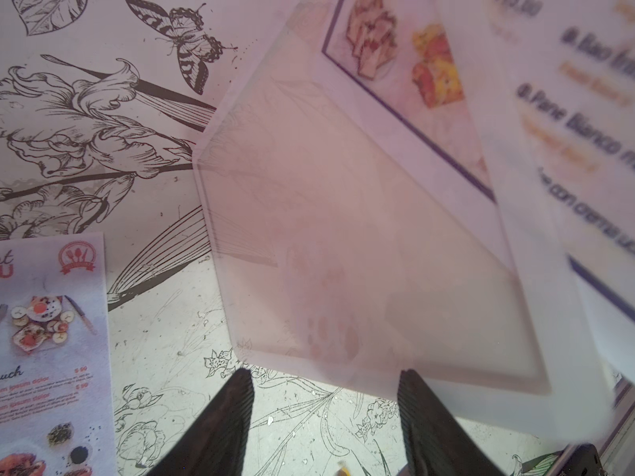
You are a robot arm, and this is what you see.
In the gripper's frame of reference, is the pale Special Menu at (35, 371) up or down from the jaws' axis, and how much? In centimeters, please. down by 6.4 centimeters
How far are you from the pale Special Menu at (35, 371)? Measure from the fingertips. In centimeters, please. 20.6 centimeters
